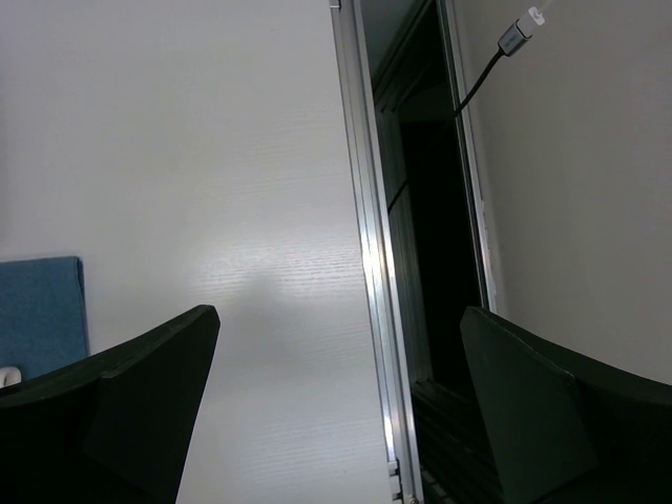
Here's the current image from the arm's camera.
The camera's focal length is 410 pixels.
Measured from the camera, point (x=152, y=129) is 0.456 meters away.
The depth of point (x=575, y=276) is 0.476 meters.
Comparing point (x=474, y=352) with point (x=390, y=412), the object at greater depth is point (x=390, y=412).
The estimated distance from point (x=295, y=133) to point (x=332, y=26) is 0.146 meters.
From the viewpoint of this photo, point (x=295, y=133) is 0.487 meters away.
